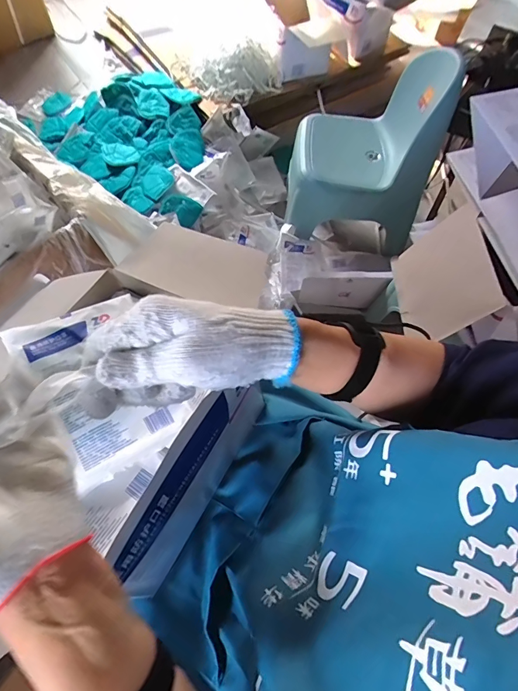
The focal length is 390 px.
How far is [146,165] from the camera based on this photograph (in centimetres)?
124.9

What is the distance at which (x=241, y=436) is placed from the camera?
0.516 meters

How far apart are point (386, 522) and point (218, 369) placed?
0.527ft

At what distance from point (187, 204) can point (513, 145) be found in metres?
0.837

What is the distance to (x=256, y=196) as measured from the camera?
1.442 metres

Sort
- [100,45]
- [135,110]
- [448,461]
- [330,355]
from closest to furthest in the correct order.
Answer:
[448,461] → [330,355] → [135,110] → [100,45]

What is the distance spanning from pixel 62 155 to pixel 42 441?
1.405 metres

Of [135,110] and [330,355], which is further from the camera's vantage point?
[135,110]

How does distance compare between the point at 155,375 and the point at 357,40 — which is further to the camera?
the point at 357,40

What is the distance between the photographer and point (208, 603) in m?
0.358

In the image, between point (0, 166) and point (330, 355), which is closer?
point (330, 355)

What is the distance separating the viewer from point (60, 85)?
5.169 ft

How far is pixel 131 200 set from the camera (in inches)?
47.91

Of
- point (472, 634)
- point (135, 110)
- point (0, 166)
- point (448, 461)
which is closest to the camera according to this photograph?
point (472, 634)

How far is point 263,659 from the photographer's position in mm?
254

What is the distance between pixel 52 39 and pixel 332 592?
232.0 centimetres

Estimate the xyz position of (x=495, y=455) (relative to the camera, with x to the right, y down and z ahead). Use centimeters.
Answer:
(13.7, 6.4, 22.4)

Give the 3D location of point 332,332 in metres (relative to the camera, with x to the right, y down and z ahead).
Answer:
(0.059, -0.011, 0.309)

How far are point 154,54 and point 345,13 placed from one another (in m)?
0.729

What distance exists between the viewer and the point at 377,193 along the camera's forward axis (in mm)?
1146

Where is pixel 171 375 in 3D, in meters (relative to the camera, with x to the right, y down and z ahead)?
(-0.058, 0.019, 0.252)

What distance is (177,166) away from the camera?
1.227 meters

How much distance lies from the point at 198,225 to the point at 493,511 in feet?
3.764
